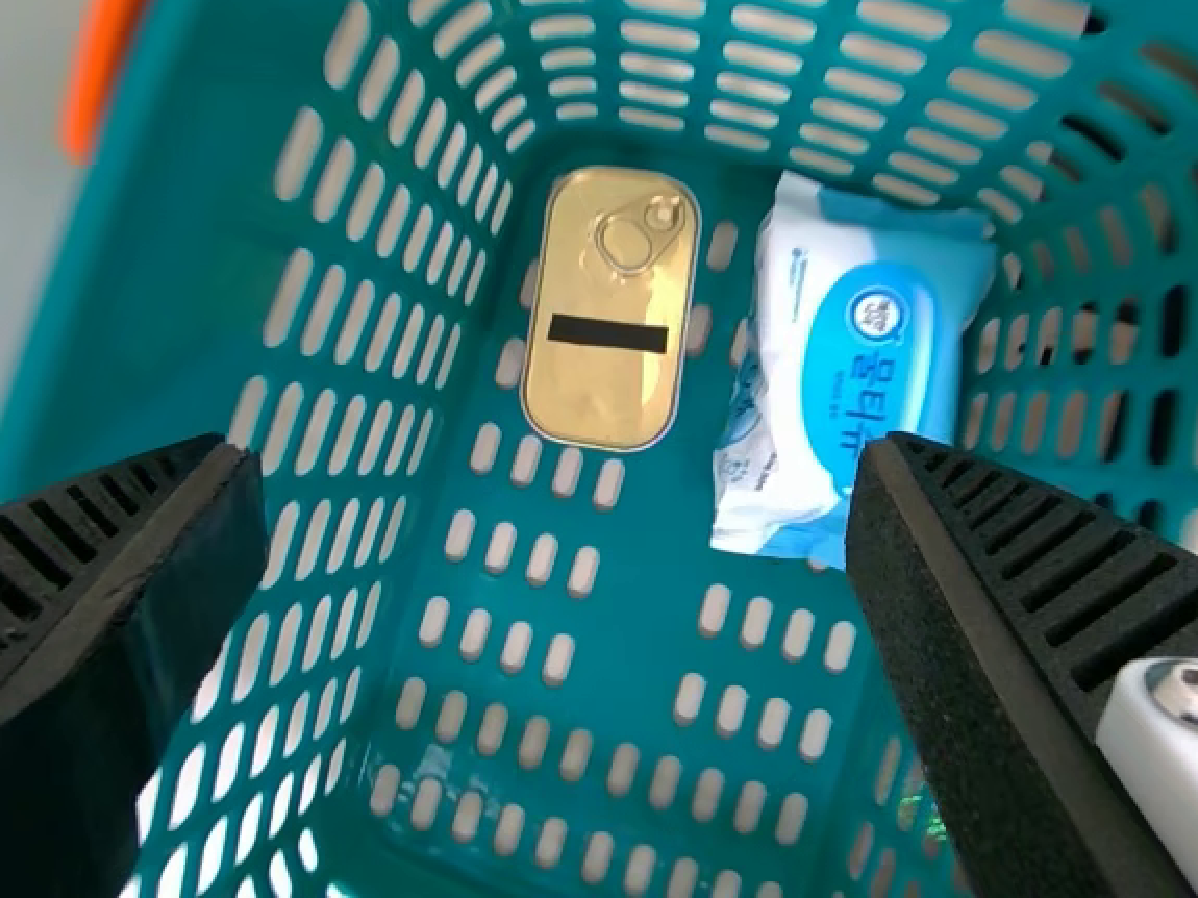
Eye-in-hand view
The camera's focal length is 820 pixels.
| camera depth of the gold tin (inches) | 11.6 |
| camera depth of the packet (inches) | 11.2 |
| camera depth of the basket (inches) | 6.0 |
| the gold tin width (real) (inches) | 2.2 |
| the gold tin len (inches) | 4.0 |
